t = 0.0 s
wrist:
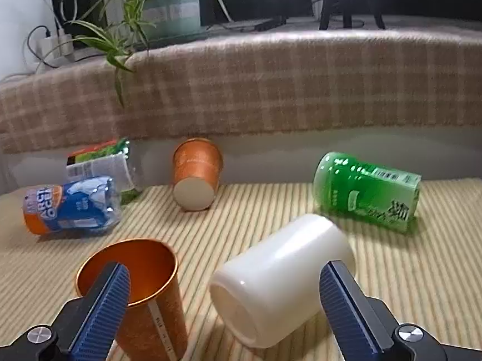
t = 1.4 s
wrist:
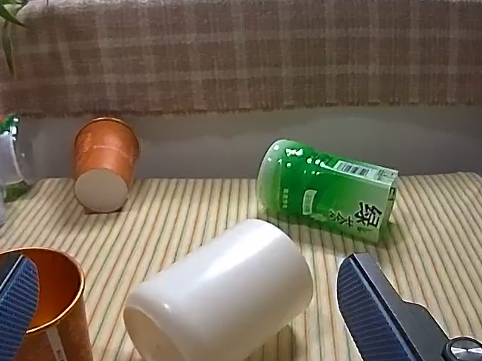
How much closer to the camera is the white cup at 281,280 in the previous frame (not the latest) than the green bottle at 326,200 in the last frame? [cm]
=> 14.2 cm
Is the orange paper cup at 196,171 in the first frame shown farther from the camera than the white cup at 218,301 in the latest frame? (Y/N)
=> Y
